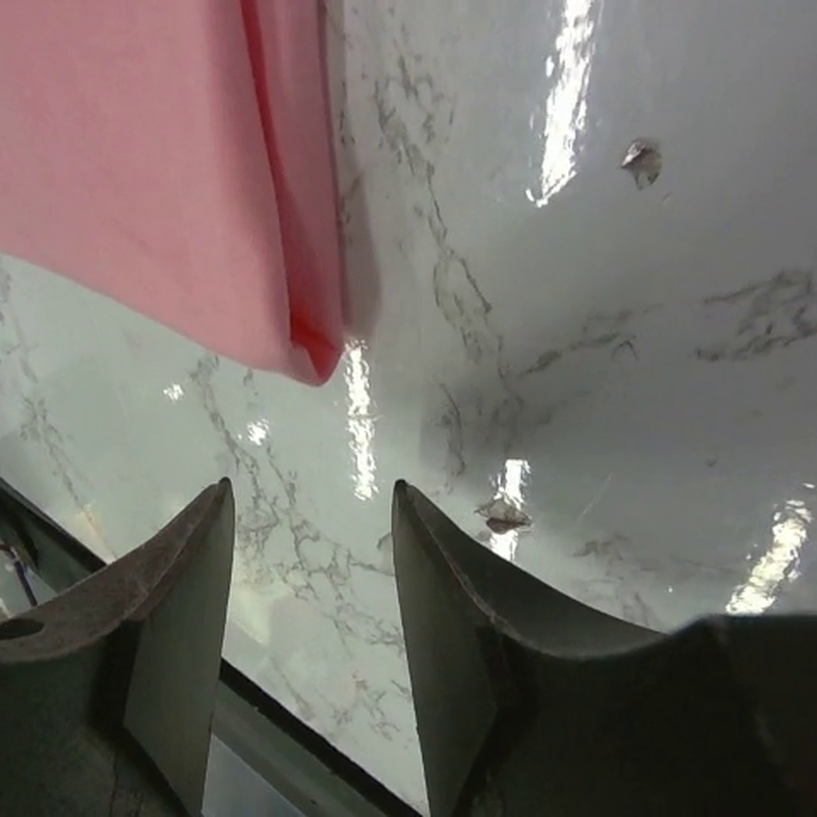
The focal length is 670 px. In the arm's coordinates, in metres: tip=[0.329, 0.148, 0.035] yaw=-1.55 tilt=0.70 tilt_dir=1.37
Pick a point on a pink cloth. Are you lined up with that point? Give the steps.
Pink cloth: pixel (137, 145)
Going straight down, the gripper lands at: (379, 439)
Offset right in the picture ≈ -0.053 m
Offset up in the picture ≈ 0.065 m
Picture right, in the arm's axes = (cos(yaw), sin(yaw)) = (cos(-1.55), sin(-1.55)) = (0.021, -1.000)
Picture up, in the arm's axes = (-sin(yaw), cos(yaw)) = (1.000, 0.021)
Move = offset right × picture right + offset up × picture up = -0.053 × (0.021, -1.000) + 0.065 × (1.000, 0.021) = (0.064, 0.054) m
Goal = tip + move = (0.329, 0.148) + (0.064, 0.054) = (0.393, 0.202) m
Length of the move = √(0.064² + 0.054²) = 0.084 m
Lined up (within 0.02 m)? 0.084 ≥ 0.02, so no
